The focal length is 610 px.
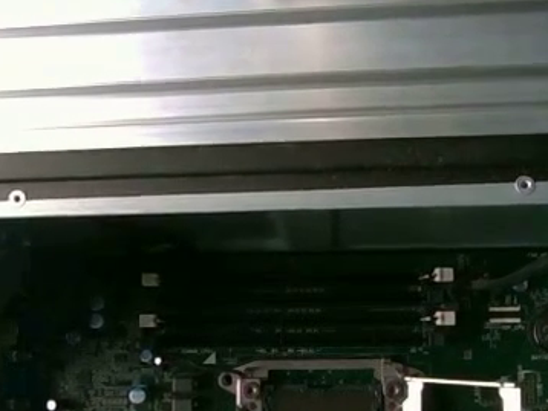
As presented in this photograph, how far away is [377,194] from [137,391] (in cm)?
19.1

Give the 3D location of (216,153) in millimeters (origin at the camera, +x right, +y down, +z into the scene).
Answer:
(-16, -14, 167)

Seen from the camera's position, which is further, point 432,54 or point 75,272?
point 432,54

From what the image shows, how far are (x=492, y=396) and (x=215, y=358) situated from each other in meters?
0.14

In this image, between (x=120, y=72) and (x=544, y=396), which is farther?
(x=120, y=72)

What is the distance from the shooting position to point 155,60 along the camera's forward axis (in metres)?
0.36

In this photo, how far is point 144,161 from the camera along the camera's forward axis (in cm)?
16.9

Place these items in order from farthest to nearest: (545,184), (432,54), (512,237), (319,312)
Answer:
1. (432,54)
2. (319,312)
3. (512,237)
4. (545,184)

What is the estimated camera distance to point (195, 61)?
357 millimetres

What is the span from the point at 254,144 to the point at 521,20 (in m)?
0.24

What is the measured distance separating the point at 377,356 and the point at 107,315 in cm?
14.0

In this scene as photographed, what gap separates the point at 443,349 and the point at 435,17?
0.18m

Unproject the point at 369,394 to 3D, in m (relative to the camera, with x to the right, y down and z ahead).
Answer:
(0.047, 0.093, 0.287)

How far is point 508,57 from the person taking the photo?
339 millimetres

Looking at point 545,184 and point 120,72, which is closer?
point 545,184

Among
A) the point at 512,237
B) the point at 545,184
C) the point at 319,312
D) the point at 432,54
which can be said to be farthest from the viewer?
the point at 432,54

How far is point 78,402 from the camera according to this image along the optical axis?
0.30 m

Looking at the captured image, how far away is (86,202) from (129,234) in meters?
0.12

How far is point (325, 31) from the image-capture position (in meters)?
0.35

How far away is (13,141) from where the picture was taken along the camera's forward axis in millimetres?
359

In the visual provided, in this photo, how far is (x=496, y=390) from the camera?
0.28 meters

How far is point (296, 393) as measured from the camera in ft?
0.96

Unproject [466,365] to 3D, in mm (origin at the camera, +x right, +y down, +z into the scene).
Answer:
(95, 79, 289)
